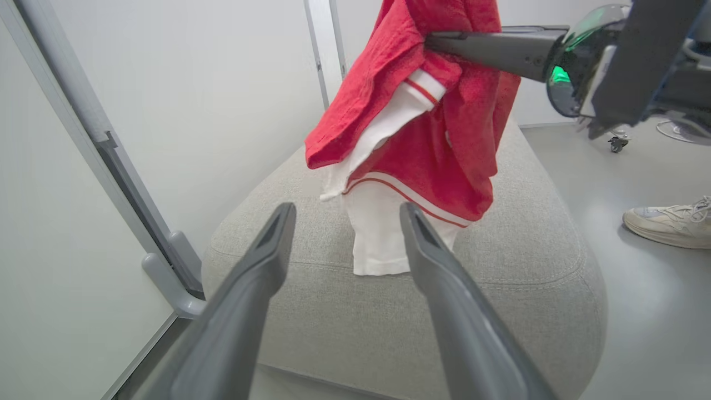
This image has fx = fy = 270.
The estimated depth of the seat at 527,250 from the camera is 287 millimeters.
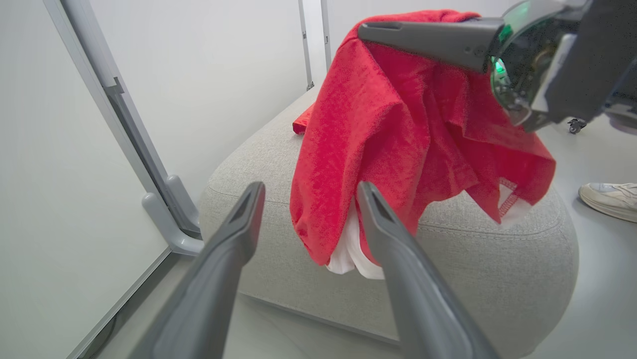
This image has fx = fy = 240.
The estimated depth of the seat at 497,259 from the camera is 253 millimeters.
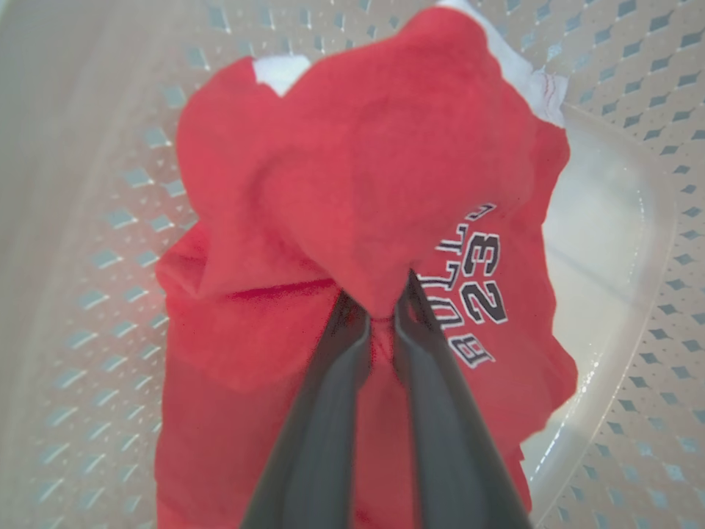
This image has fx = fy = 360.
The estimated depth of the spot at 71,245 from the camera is 110 millimeters.
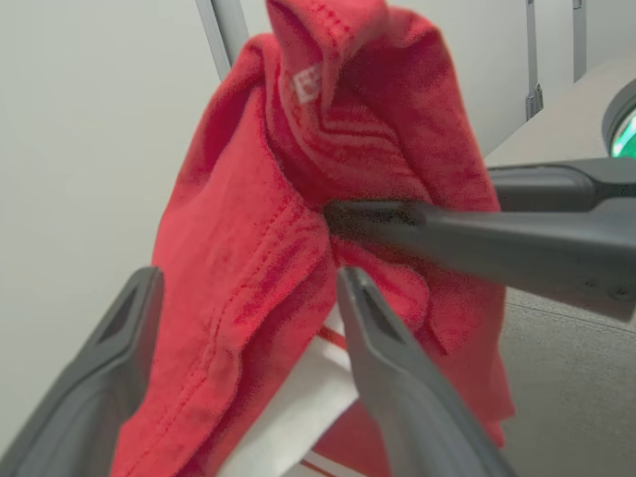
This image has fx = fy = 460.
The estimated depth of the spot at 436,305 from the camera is 136 millimeters.
